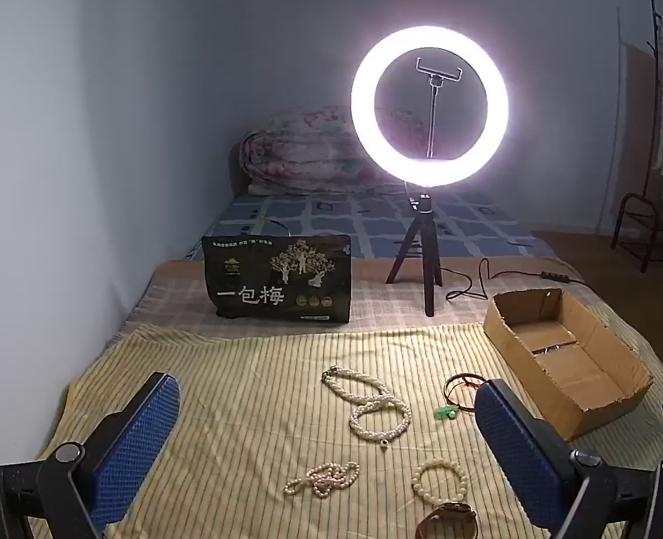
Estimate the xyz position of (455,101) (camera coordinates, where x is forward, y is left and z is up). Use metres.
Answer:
(0.499, -0.197, 0.266)

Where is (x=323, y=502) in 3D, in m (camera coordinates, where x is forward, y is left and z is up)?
(0.305, 0.006, -0.233)

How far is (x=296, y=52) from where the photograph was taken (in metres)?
1.483

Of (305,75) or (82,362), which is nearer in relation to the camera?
(82,362)

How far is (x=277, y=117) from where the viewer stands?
1.267 m

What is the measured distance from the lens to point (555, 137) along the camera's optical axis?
1696mm

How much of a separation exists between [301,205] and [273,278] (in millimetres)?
686

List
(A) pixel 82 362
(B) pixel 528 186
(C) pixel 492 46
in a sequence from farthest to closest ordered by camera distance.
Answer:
(B) pixel 528 186 > (C) pixel 492 46 > (A) pixel 82 362

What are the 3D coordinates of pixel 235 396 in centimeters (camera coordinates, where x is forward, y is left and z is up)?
(42.8, 12.3, -16.4)

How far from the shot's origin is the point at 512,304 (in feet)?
1.777

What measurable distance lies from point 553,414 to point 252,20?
1.836 m

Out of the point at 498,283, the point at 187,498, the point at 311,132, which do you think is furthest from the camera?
the point at 311,132

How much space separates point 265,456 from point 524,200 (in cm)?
205.0

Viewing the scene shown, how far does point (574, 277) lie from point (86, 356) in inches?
39.74

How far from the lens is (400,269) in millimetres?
756

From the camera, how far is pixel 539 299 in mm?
547

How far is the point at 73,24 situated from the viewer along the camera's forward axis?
0.336 m

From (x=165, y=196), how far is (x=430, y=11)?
5.053ft

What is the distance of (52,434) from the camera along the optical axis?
1.116 feet

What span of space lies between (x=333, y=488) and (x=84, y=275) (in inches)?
18.31

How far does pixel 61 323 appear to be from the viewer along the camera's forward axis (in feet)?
1.304

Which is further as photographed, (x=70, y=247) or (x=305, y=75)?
(x=305, y=75)

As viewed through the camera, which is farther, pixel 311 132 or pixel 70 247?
pixel 311 132
